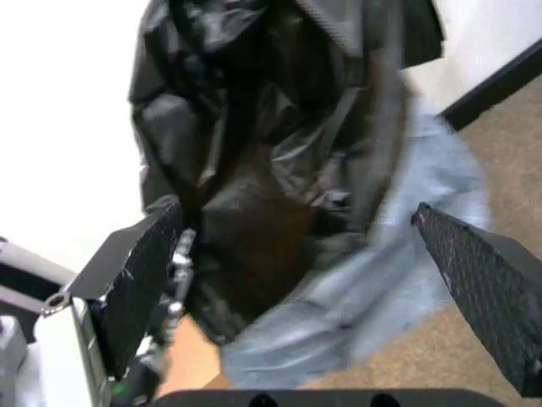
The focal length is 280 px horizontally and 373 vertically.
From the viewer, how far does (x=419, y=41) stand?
355mm

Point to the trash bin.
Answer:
[373, 297]

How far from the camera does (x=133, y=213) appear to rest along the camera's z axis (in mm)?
644

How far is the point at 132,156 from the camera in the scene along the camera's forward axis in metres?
0.551
